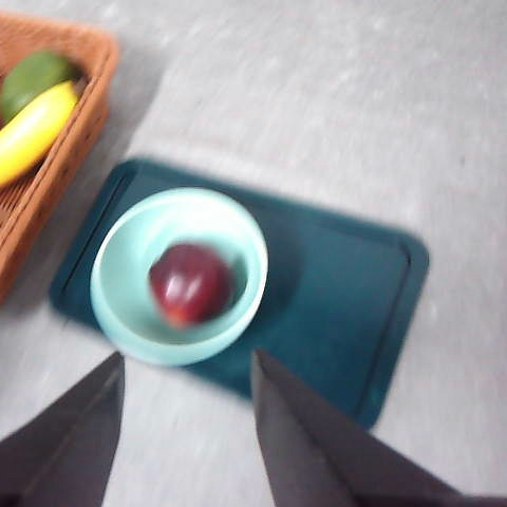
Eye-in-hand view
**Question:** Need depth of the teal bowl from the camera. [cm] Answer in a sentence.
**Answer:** I'd estimate 35.8 centimeters.

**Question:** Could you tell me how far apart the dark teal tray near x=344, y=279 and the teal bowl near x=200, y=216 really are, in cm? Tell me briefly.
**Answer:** About 11.6 centimeters.

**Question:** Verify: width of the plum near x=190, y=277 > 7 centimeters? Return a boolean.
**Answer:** false

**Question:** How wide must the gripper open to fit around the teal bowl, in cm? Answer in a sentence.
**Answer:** It measures about 11.9 centimeters.

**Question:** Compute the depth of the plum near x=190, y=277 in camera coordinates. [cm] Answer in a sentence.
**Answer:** I'd estimate 31.8 centimeters.

